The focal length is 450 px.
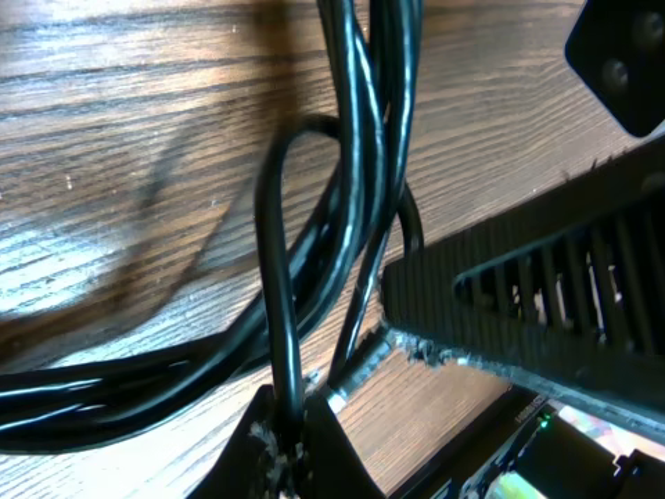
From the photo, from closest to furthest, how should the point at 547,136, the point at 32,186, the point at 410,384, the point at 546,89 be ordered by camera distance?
the point at 32,186 < the point at 546,89 < the point at 547,136 < the point at 410,384

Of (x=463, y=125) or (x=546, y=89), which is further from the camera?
(x=546, y=89)

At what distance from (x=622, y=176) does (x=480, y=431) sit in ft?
1.102

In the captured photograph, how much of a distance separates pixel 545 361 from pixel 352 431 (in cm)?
16.6

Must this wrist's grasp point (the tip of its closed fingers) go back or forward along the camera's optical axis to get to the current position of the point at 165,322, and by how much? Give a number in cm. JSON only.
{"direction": "forward", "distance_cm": 2.7}

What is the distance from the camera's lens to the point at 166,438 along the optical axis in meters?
0.144

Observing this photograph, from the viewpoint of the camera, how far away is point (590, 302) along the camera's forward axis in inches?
3.72

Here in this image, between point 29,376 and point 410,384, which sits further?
point 410,384

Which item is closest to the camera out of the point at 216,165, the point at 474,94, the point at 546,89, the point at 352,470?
the point at 352,470

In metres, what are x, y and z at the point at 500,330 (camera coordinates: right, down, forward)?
(0.034, 0.016, 0.094)

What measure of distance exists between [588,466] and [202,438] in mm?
328

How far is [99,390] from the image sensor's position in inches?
4.08

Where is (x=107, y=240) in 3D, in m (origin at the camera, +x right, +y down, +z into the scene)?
(-0.052, -0.002, 0.100)

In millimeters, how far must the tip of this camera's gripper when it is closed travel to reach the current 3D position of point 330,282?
33

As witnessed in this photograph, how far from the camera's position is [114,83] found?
0.086m

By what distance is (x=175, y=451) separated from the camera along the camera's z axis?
0.492 ft

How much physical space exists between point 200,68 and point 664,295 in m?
0.106

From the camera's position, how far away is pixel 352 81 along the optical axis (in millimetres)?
98

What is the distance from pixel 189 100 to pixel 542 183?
212 mm

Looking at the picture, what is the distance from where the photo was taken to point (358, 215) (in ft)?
0.349

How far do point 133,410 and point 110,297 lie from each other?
29mm

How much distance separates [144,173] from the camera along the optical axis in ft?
0.325

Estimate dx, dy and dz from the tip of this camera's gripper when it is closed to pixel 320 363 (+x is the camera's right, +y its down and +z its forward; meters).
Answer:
(0.003, 0.013, 0.090)

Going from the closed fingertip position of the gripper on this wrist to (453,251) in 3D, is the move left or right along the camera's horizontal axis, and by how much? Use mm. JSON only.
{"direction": "right", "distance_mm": 35}

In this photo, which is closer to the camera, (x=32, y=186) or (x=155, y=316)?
(x=32, y=186)

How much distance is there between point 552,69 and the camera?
202 mm

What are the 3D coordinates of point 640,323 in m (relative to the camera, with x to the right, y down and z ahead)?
(0.059, 0.014, 0.090)
